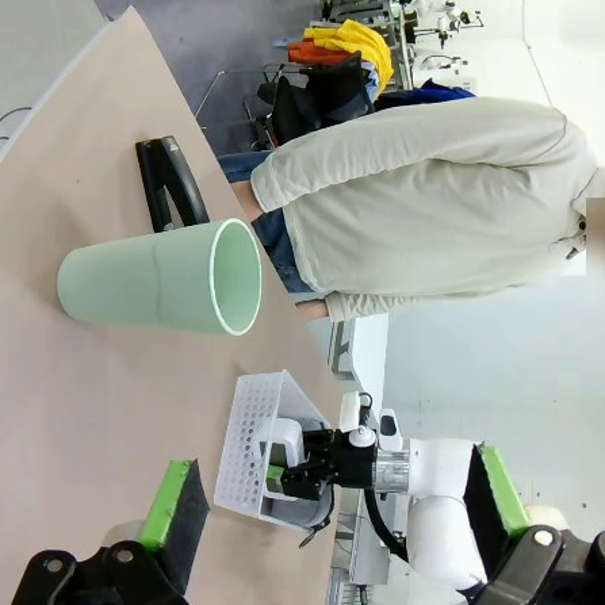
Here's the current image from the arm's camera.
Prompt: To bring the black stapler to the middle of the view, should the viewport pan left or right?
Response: Left

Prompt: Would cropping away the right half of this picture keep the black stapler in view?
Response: Yes

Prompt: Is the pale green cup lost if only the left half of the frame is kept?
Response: No

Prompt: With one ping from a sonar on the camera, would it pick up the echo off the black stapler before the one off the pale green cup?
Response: No

